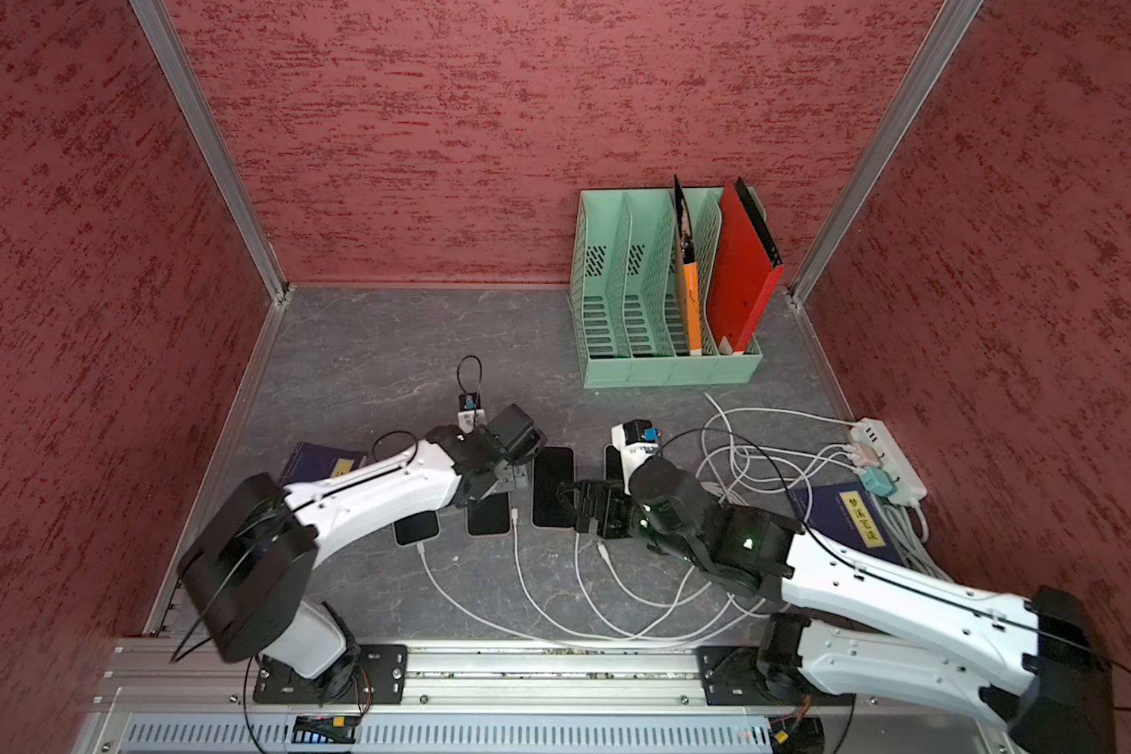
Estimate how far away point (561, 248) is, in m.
1.187
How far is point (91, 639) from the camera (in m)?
0.726
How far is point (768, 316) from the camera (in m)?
1.192
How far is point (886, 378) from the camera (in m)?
0.998
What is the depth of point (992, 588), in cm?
77.7
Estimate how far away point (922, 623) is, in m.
0.463
